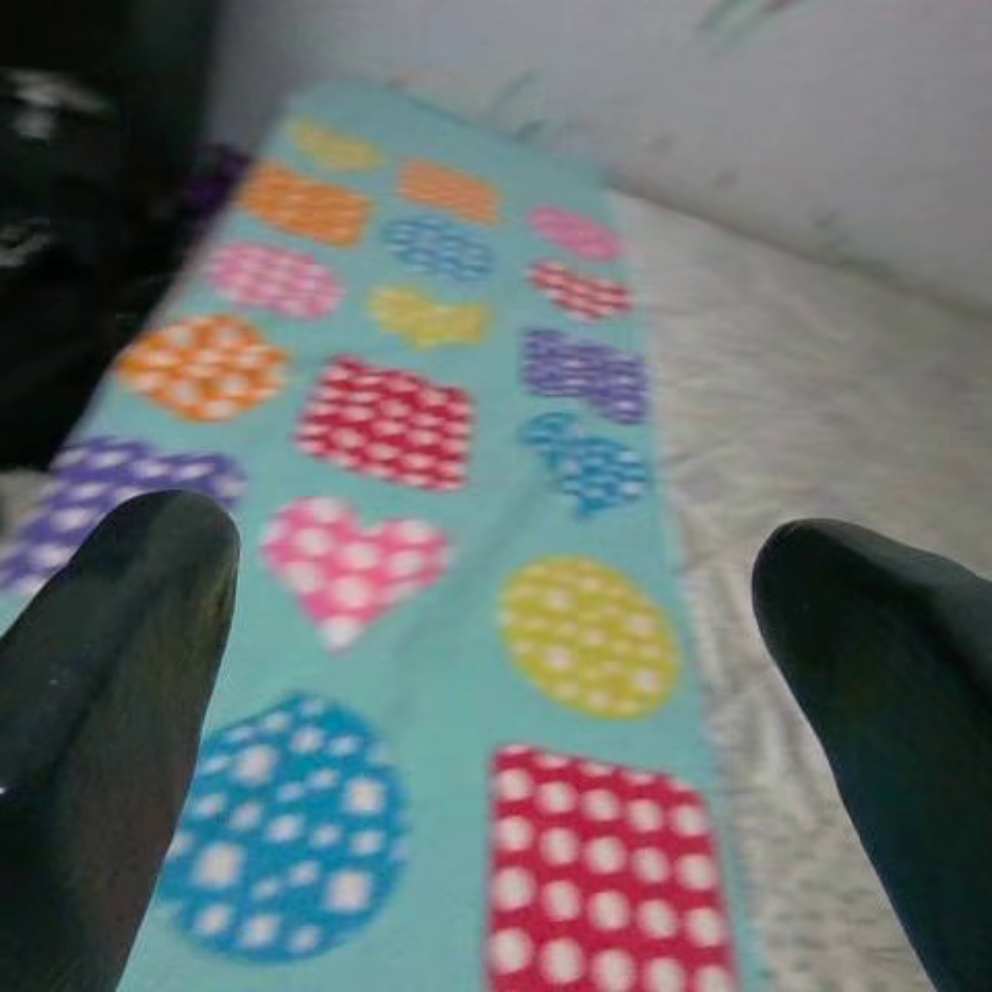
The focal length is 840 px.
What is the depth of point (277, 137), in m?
1.02
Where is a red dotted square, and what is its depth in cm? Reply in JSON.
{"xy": [379, 422], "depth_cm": 69.3}
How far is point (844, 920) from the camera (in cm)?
49.6
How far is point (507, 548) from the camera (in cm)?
63.1
